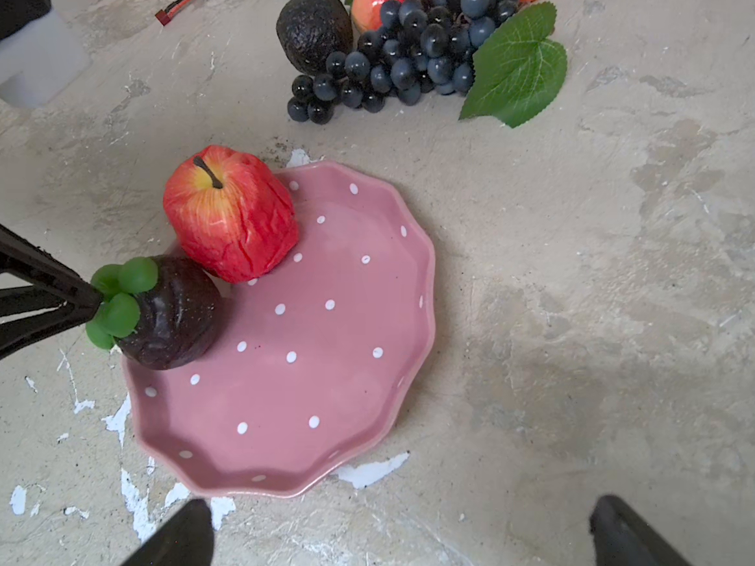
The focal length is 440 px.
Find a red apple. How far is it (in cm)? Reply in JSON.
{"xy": [228, 202], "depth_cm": 23.2}
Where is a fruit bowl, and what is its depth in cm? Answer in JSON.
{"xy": [289, 400], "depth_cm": 24.6}
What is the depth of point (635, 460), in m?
0.204
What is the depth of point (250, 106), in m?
0.380
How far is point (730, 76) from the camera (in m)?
0.281
